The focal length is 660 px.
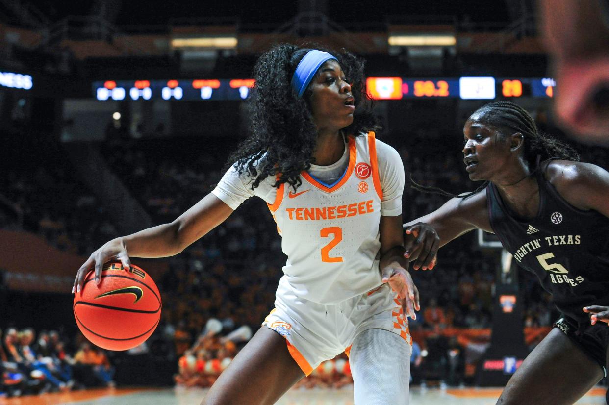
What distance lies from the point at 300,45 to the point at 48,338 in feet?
31.3

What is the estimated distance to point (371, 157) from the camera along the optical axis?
3.10 m

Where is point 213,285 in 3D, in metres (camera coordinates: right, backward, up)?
(-2.07, -14.91, -1.88)

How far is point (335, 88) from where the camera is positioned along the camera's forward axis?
120 inches

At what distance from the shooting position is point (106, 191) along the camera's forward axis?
17891mm

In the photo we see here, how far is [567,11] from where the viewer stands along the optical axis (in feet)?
2.52

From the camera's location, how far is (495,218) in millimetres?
3383

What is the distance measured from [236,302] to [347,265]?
11.9 m

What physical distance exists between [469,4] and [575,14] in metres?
18.3

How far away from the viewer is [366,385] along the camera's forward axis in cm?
277

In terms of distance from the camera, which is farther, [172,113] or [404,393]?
[172,113]

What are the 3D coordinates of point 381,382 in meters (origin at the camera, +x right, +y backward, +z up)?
(0.32, -2.74, -0.75)

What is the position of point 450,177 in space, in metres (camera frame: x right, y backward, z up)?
(3.78, -16.98, 0.64)

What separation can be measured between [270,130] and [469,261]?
11.4 m

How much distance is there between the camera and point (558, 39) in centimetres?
78

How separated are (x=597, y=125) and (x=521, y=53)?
14811 mm

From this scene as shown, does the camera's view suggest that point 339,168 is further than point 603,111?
Yes

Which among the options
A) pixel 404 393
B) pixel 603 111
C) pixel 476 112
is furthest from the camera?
pixel 476 112

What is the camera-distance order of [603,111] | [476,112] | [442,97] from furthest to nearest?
[442,97]
[476,112]
[603,111]

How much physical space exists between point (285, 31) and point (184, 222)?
14.6 metres

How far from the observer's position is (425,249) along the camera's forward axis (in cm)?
319

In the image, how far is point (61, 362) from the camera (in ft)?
36.9

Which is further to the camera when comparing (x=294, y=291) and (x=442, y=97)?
(x=442, y=97)
